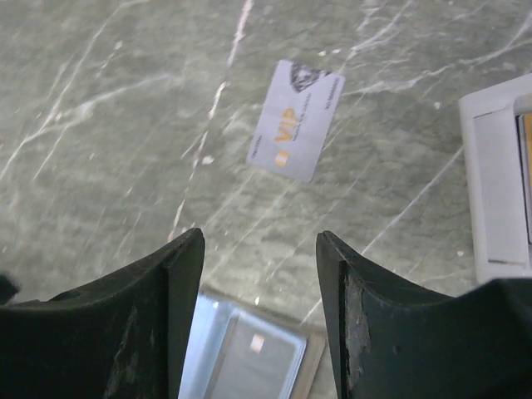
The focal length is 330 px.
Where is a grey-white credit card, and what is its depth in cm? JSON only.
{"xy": [303, 93], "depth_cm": 25.2}
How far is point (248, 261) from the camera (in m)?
0.257
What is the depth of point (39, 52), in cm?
29.1
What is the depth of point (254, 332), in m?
0.244
